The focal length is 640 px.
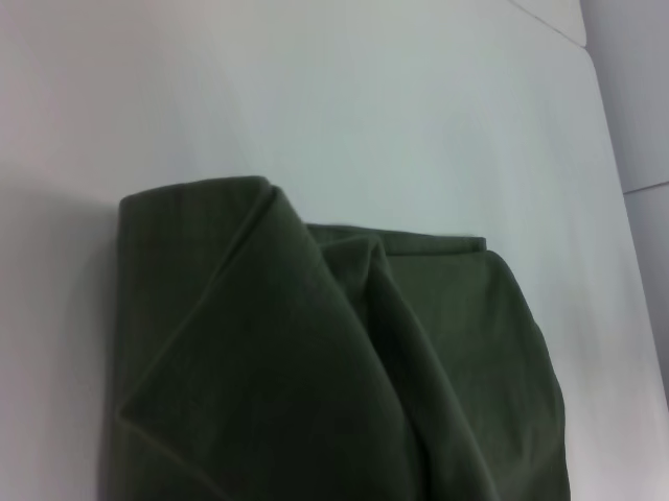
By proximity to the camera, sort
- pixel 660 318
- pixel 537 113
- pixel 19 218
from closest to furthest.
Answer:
pixel 19 218 → pixel 537 113 → pixel 660 318

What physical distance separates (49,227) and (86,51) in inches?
3.28

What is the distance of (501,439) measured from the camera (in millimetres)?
432

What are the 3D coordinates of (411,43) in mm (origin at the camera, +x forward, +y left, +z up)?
(504, -66, 167)

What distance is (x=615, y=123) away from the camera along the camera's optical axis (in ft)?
2.88

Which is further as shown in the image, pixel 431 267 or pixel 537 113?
pixel 537 113

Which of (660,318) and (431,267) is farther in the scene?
(660,318)

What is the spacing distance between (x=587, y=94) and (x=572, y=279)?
0.975 feet

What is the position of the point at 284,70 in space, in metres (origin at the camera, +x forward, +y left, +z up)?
(0.381, 0.026, 0.110)

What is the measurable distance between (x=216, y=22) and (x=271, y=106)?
53 millimetres

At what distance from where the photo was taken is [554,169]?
68.3 cm

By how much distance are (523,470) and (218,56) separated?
33.6 centimetres

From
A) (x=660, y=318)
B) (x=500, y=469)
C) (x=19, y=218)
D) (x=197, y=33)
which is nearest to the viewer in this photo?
(x=19, y=218)

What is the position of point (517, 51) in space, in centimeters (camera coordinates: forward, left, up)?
(67.4, -20.0, 21.4)

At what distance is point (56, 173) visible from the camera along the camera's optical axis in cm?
26.2

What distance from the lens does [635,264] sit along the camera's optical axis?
0.82 m

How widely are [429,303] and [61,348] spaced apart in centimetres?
25.0

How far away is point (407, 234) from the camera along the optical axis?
0.44 metres

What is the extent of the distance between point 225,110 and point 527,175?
14.98 inches

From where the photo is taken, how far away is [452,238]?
484mm

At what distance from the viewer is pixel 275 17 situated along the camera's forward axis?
38.5 centimetres

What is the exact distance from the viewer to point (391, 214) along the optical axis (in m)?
0.43

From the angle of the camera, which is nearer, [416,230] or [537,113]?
[416,230]
